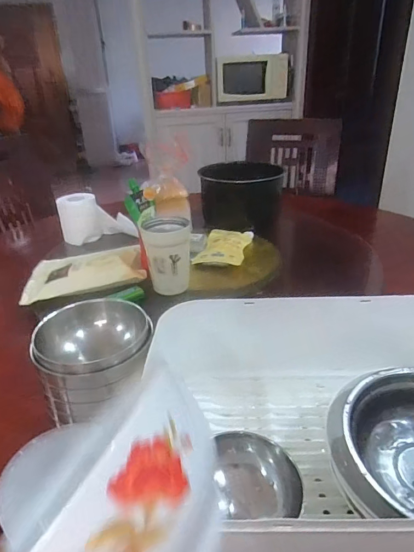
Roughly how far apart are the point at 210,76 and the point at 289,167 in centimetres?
123.6

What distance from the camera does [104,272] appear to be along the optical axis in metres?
0.78

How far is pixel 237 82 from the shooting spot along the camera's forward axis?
8.029 ft

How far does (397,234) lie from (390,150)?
0.77 meters

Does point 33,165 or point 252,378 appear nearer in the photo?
point 252,378

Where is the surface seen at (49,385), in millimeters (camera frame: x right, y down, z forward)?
(-172, 119, 426)

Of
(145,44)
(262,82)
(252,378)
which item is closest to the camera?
(252,378)

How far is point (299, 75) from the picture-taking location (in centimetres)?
237.1

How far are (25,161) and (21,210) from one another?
0.569ft

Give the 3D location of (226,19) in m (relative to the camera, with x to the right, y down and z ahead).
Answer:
(0.115, -1.477, 2.262)

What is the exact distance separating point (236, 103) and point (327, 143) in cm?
125.5

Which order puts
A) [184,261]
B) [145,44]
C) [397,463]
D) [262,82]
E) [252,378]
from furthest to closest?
[262,82]
[145,44]
[184,261]
[252,378]
[397,463]

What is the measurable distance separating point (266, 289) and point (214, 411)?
34.7 centimetres

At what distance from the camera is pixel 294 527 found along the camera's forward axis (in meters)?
0.26

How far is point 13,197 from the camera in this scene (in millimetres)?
1392

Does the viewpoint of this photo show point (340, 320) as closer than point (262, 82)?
Yes

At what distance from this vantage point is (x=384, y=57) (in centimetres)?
214.6

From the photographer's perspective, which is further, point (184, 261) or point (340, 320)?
point (184, 261)

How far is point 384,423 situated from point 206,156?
2.34m

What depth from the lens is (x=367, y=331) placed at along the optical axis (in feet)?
1.78

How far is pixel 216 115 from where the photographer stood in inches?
94.86

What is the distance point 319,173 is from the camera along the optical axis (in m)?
1.50

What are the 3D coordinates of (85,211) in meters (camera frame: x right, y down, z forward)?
(-0.302, -0.160, 0.976)
